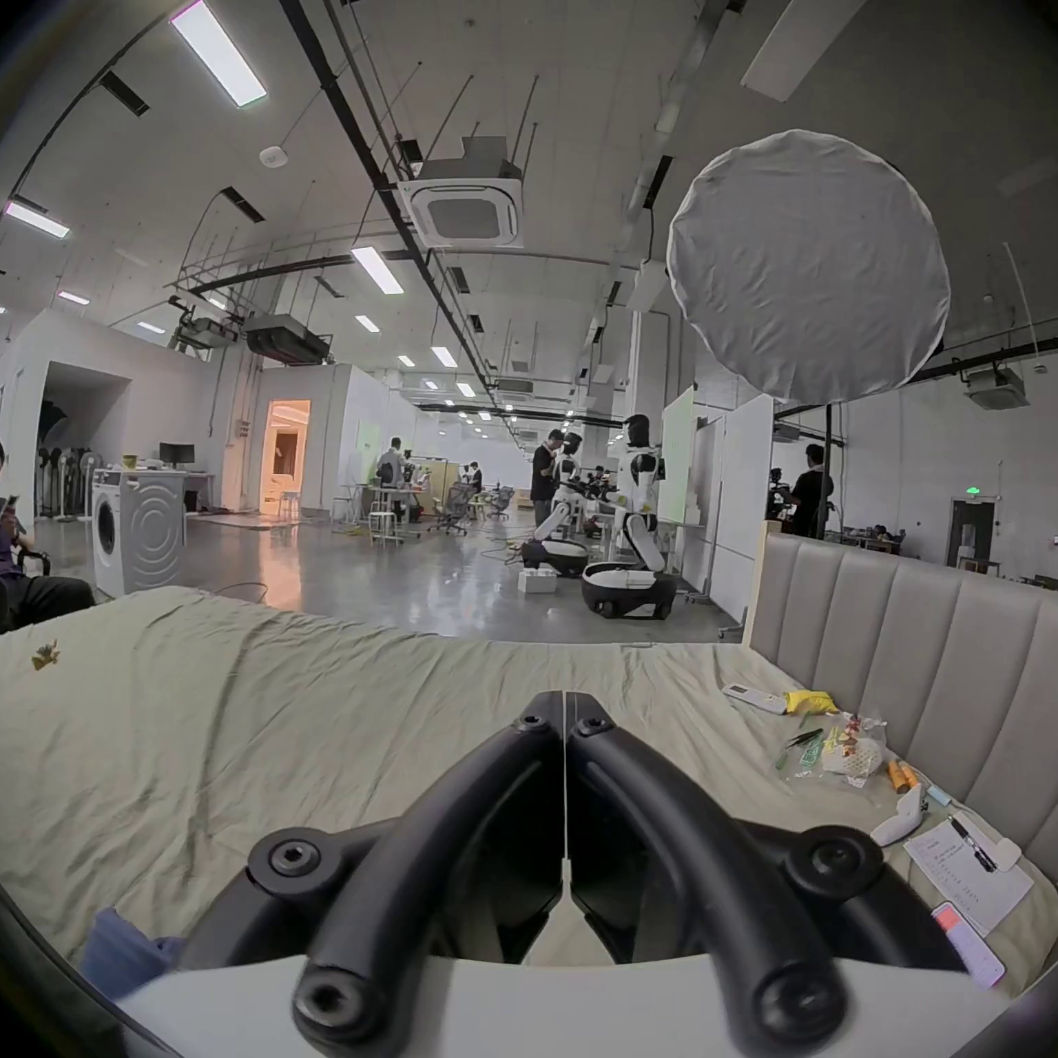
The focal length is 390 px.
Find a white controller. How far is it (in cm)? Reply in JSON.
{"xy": [771, 703], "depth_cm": 69.6}
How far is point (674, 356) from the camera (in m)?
5.958
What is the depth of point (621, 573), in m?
2.932
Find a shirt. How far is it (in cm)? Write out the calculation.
Position in the image: (541, 486)
Endpoints: (542, 445), (542, 500)
Span in pixels = 500 − 445 = 55 px
Actual span ≈ 67.1 cm
Distance = focal length × actual span / span in pixels = 390 × 67.1 / 55 = 475.8 cm
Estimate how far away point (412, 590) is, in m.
3.224
